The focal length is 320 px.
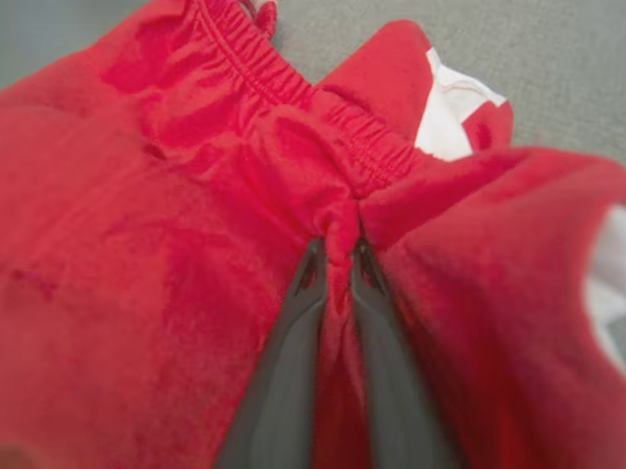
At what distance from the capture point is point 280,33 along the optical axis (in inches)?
5.73

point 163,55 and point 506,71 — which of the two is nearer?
point 506,71

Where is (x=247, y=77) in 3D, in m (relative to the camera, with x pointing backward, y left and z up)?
(-0.135, 0.027, 0.066)

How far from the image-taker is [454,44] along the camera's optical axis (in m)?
0.130

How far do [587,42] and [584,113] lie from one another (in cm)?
4.3

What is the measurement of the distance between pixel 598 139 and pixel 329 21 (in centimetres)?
12.4

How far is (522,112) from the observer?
113mm

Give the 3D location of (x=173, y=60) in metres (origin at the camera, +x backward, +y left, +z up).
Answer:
(-0.145, 0.061, 0.078)

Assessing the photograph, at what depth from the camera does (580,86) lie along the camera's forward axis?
0.114 m

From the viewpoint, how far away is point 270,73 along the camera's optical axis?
0.132 metres

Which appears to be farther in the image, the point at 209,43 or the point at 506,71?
the point at 209,43

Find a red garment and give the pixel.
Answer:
[127, 228]

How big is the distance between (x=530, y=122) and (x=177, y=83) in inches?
5.79

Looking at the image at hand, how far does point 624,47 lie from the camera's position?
0.390ft

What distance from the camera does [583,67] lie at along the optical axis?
4.60 inches

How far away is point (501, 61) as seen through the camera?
0.403ft

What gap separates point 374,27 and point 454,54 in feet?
0.127
